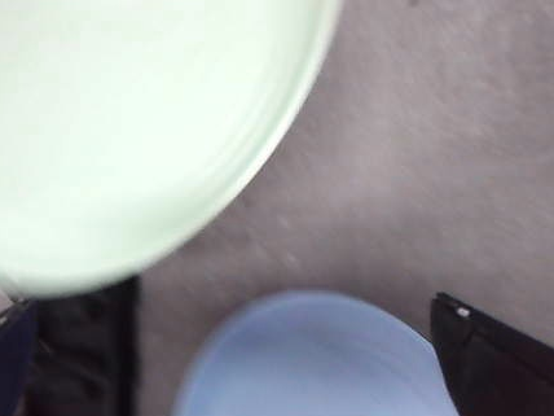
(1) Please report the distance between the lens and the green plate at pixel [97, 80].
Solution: approx. 23.8cm
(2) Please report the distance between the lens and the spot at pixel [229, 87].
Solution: approx. 22.1cm
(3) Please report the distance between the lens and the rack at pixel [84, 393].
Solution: approx. 10.5cm
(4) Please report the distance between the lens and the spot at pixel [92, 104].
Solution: approx. 23.7cm
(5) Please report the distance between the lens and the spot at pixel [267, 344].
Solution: approx. 36.3cm
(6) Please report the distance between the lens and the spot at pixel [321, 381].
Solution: approx. 34.7cm
